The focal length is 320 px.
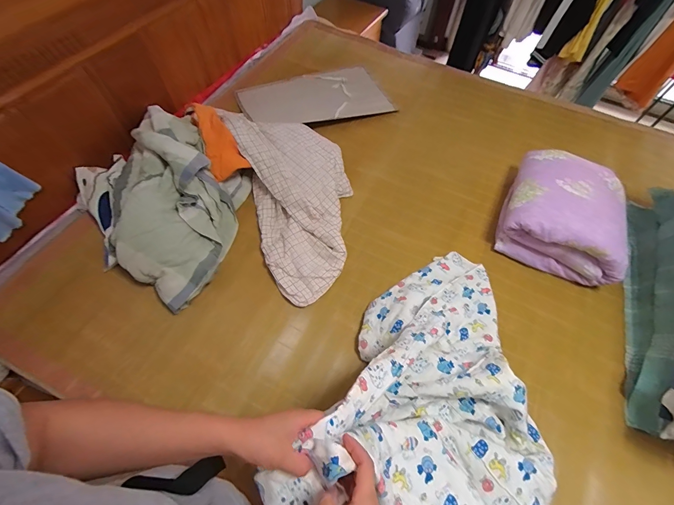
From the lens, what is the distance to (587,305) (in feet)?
2.827

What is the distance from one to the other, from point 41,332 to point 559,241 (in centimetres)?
134.9

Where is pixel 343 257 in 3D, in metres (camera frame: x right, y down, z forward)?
(0.020, 0.013, 0.893)

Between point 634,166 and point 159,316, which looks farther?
point 634,166

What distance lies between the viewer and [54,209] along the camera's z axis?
919 mm

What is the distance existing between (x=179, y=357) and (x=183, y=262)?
9.02 inches

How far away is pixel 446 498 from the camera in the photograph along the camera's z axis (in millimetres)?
547

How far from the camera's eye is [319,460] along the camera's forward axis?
38.6 centimetres

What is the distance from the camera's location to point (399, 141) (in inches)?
44.99

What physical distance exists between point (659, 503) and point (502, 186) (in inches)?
34.30

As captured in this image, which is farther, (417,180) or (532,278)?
(417,180)

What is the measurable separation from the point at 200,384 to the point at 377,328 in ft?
1.418

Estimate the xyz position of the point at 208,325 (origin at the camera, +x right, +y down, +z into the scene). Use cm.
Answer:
(-32.7, 18.6, 81.3)

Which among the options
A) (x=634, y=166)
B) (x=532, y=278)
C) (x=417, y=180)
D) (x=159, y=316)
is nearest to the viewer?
(x=159, y=316)

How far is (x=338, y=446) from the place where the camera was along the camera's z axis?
1.260 feet

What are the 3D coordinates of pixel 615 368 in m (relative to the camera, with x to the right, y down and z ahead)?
(0.696, 0.290, 0.795)

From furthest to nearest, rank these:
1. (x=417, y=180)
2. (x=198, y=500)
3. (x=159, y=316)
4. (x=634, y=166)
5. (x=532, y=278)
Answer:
(x=634, y=166) > (x=417, y=180) > (x=532, y=278) > (x=159, y=316) > (x=198, y=500)

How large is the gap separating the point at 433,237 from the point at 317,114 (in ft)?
2.308

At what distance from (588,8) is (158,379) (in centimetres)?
204.9

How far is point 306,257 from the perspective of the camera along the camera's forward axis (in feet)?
2.952

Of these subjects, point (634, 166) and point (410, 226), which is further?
point (634, 166)

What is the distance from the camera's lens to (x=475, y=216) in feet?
3.349

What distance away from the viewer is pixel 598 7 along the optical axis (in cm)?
129.9
